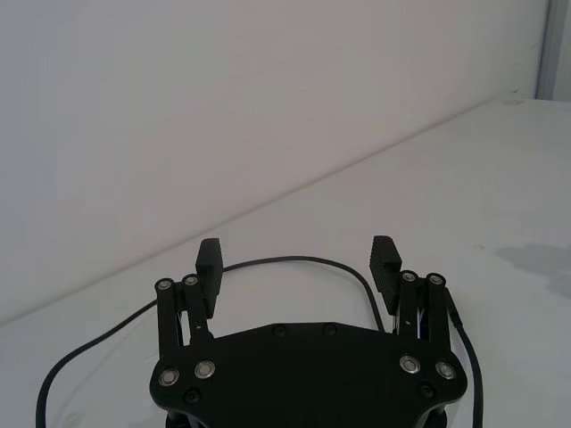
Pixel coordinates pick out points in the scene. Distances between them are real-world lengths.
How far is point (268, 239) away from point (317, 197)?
0.393 ft

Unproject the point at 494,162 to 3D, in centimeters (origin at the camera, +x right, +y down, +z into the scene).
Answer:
(29.9, -7.5, 49.5)

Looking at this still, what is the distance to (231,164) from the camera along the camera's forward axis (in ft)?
1.662

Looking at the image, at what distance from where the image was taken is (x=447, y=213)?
420mm

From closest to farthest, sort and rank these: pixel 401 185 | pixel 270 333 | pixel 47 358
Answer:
pixel 270 333, pixel 47 358, pixel 401 185

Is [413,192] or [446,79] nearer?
[413,192]

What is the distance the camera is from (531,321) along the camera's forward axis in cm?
26.8

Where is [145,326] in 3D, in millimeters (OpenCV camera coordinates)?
(-153, 122, 384)

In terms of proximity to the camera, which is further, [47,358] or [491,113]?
[491,113]

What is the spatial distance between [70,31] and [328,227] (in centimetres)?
36.7

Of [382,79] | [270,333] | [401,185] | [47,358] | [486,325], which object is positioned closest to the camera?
[270,333]

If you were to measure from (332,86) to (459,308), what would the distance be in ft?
1.270

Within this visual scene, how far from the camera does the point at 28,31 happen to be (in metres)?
0.349

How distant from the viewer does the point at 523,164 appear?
472 millimetres

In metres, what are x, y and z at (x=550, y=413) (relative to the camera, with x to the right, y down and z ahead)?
(0.163, 0.121, 0.213)

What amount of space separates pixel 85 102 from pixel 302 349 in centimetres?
40.1

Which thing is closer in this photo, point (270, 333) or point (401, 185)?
point (270, 333)

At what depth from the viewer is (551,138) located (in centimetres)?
51.9

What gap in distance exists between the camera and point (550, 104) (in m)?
0.651

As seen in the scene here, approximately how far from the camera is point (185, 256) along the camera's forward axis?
486mm

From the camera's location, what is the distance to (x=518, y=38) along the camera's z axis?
2.433 feet

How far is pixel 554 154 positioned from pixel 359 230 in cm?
29.3

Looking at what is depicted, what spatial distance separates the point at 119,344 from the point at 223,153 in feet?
0.892
